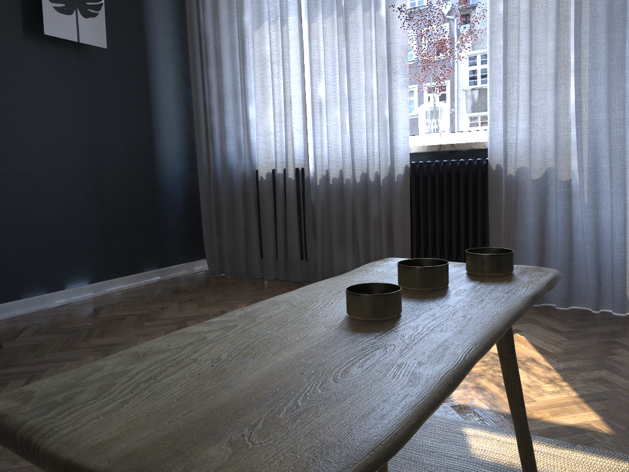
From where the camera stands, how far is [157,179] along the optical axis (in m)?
3.83

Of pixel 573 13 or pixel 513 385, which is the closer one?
pixel 513 385

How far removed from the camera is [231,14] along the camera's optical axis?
3580 millimetres

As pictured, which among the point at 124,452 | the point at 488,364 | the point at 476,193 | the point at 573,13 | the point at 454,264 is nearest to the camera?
the point at 124,452

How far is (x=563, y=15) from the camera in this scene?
2.50 meters

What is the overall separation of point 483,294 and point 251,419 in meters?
0.42

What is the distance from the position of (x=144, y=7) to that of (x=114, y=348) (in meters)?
2.47

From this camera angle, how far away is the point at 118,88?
3534 millimetres

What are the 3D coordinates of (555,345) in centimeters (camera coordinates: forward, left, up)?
(213, -94, -39)

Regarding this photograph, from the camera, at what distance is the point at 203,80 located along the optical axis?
377cm

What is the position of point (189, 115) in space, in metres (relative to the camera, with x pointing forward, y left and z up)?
(4.07, 0.93, 0.97)

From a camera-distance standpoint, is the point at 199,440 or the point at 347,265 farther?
the point at 347,265

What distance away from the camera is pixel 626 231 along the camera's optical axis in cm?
248

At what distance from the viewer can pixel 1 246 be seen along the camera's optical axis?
294cm

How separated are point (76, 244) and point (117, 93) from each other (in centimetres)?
101

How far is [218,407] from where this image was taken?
389 millimetres

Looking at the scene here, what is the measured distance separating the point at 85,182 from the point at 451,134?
7.38 feet

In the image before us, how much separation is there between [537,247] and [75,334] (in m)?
2.28

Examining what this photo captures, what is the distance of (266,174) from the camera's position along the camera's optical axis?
3583 mm

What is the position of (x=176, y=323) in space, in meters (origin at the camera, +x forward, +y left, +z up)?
(2.69, 0.68, -0.39)

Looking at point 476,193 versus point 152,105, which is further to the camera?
point 152,105

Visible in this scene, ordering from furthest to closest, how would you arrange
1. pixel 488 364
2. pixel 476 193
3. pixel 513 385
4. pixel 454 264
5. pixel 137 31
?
pixel 137 31 > pixel 476 193 > pixel 488 364 > pixel 454 264 > pixel 513 385

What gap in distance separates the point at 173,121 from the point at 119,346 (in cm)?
208
